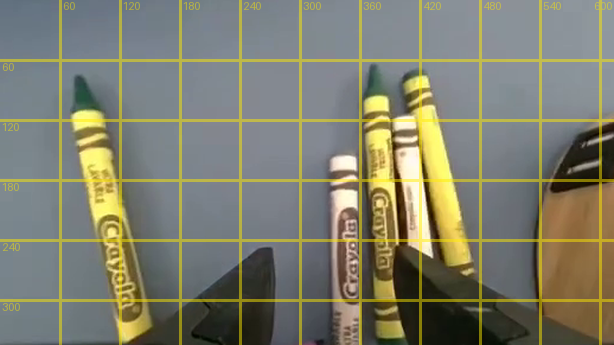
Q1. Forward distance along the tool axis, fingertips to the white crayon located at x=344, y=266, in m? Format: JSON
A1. {"value_m": 0.008}

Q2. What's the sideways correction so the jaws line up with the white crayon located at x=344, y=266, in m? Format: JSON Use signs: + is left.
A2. {"left_m": -0.004}

